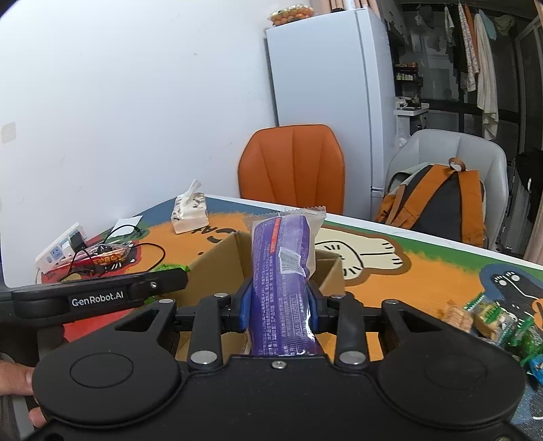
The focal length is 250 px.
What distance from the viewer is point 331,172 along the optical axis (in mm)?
1025

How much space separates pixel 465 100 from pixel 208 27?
9.141 feet

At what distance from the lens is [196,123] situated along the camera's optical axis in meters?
0.895

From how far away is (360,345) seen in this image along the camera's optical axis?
0.205 feet

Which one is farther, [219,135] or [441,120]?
[441,120]

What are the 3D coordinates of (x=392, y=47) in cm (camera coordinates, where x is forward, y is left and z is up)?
(222.0, -133.1, 206.1)

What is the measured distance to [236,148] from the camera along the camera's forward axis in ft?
3.546

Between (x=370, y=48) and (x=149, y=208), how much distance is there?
1060 millimetres

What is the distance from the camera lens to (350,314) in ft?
0.268

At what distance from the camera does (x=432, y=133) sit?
76.1cm

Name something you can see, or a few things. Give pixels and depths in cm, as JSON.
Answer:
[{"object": "purple snack pack", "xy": [283, 268], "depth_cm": 12.0}, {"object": "orange chair", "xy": [294, 166], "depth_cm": 111.8}, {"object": "box", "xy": [217, 264], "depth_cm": 31.9}, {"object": "tissue pack", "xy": [188, 211], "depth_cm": 57.8}, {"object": "white refrigerator", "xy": [325, 85], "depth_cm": 98.8}, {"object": "backpack", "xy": [437, 200], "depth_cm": 63.5}]

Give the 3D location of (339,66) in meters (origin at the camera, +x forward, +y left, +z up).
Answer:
(0.912, -0.259, 0.668)

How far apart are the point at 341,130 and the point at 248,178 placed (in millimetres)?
466

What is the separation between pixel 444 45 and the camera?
78.80 inches

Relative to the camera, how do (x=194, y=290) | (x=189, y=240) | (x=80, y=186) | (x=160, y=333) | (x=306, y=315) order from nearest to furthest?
(x=160, y=333)
(x=306, y=315)
(x=194, y=290)
(x=189, y=240)
(x=80, y=186)

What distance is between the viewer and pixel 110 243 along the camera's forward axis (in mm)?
558

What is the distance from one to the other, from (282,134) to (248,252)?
0.897 metres

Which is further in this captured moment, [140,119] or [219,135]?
[219,135]
